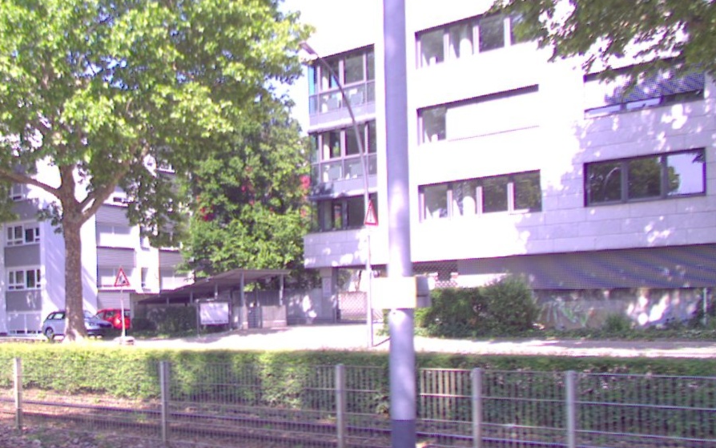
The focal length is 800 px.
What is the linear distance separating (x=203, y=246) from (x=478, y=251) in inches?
930

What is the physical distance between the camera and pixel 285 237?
174 feet

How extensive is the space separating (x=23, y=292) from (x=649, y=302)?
3782 centimetres

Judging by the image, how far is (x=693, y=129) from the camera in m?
31.5

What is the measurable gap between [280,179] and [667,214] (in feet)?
92.3

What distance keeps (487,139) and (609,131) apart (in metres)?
4.58

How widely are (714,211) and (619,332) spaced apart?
29.8 feet

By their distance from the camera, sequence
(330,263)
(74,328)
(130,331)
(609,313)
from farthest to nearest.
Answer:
(330,263) → (130,331) → (74,328) → (609,313)

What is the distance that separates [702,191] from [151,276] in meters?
35.2

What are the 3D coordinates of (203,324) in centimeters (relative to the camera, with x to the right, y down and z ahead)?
(-623, 393, 3181)

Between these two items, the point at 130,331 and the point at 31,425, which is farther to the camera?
the point at 130,331

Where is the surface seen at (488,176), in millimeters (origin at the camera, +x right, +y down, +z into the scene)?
(5137, -1796, 34997)

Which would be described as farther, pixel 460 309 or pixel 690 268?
pixel 690 268

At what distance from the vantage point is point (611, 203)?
1295 inches

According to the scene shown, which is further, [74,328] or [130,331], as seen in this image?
[130,331]

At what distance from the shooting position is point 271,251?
5375 cm

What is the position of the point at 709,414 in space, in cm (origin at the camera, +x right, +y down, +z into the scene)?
(342, 188, 869)

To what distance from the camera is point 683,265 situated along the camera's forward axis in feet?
104

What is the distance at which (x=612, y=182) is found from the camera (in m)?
38.0

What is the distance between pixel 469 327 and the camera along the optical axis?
1037 inches

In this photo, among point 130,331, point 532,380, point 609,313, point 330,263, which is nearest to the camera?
point 532,380

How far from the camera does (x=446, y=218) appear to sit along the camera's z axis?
36.1 meters

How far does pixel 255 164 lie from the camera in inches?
2108
